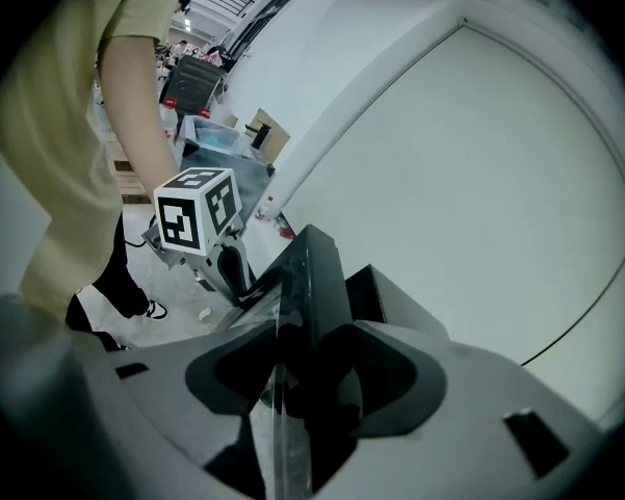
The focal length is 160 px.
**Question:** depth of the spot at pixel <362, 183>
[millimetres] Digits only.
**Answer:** 831

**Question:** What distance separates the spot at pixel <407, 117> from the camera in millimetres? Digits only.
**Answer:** 622

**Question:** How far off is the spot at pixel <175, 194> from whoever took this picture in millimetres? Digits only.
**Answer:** 106

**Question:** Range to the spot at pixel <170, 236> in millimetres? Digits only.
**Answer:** 123

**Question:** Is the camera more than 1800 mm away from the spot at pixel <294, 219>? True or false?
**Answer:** False.

